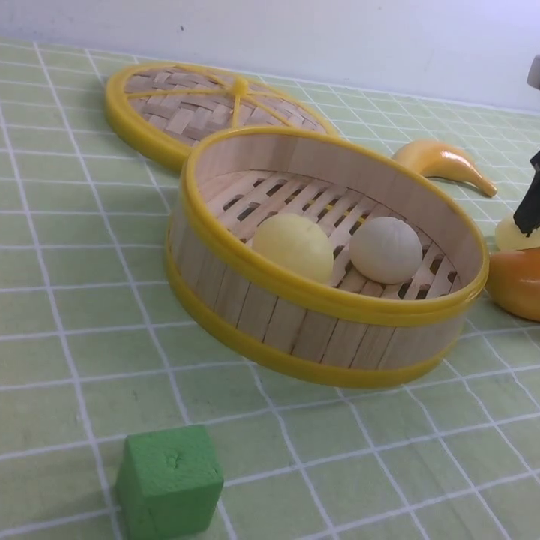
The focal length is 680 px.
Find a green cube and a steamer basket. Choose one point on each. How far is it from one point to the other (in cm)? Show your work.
Green cube: pixel (172, 475), depth: about 28.6 cm
Steamer basket: pixel (355, 332), depth: about 38.8 cm
Gap in the image plane: about 9.3 cm
Depth gap = 38.8 - 28.6 = 10.2 cm
Distance = sqrt(gap in the image plane^2 + depth gap^2) = sqrt(9.3^2 + 10.2^2) = 13.8 cm
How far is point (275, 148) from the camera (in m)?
0.53
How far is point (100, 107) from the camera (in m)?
0.58
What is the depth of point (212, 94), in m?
0.60
